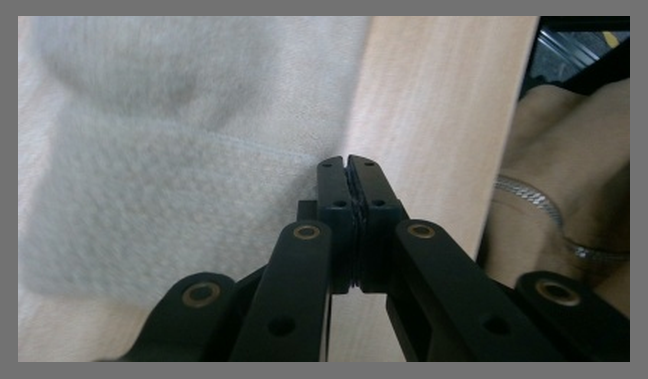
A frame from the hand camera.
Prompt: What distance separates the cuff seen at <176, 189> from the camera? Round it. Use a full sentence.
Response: From the lens, the cuff seen at <176, 189> is about 4 in away.

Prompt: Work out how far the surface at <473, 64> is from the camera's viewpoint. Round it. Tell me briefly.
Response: The surface at <473, 64> sits 5 in from the camera.

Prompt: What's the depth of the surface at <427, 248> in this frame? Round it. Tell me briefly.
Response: The depth of the surface at <427, 248> is 3 in.

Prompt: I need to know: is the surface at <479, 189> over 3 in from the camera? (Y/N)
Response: Y

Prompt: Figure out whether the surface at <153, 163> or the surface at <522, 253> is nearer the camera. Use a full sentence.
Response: Out of the surface at <522, 253> and the surface at <153, 163>, closest to the camera is the surface at <153, 163>.

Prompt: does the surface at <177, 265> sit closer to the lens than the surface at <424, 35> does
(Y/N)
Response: Y

